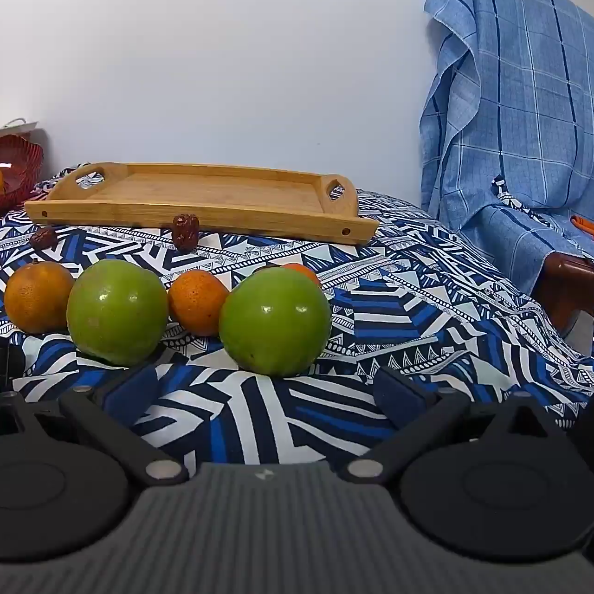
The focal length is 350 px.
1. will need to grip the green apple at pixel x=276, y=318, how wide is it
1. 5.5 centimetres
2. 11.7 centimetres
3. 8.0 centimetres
1
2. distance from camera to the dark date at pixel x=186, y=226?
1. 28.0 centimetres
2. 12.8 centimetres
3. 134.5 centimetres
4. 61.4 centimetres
1
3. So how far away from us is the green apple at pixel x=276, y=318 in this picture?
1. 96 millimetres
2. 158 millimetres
2
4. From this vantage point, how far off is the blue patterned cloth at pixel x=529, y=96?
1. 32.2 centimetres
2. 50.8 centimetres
2
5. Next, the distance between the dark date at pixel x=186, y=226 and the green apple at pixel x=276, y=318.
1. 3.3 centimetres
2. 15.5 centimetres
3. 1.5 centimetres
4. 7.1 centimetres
2
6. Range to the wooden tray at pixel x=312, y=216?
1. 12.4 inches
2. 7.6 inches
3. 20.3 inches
1
